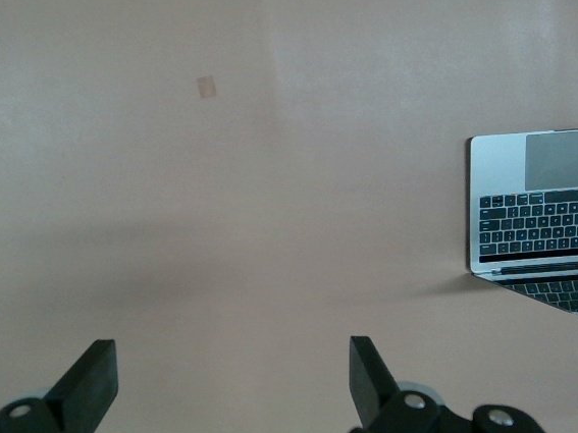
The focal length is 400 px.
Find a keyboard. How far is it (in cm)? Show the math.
Pixel: (523, 226)
Endpoints: (528, 193), (533, 256)
Apparent span = sqrt((533 - 528)**2 + (256 - 193)**2) = 63 px
Actual span ~ 10.0 cm
Depth = focal length * actual span / apparent span = 400 * 10.0 / 63 = 63.5 cm
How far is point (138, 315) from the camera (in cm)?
61.7
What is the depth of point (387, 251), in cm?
60.7
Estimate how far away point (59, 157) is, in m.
0.58
